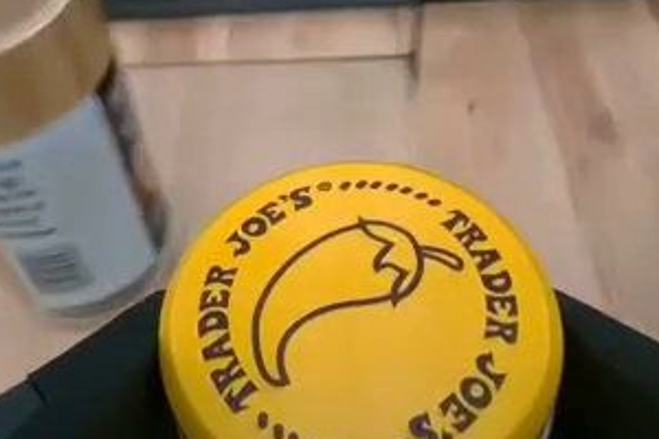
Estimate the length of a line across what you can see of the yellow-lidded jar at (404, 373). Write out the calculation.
Real size ≈ 4.4 cm
Endpoints: (163, 373), (561, 373)
Size in the image = 561 - 163 = 398 px
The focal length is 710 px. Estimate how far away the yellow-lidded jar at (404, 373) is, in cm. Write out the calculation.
Depth = focal length × real size / size in the image = 710 × 4.4 / 398 = 7.8 cm
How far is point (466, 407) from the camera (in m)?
0.075
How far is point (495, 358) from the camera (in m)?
0.078
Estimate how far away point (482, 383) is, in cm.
7.7
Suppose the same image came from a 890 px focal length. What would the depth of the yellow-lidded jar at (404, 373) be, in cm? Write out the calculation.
Depth = focal length × real size / size in the image = 890 × 4.4 / 398 = 9.8 cm
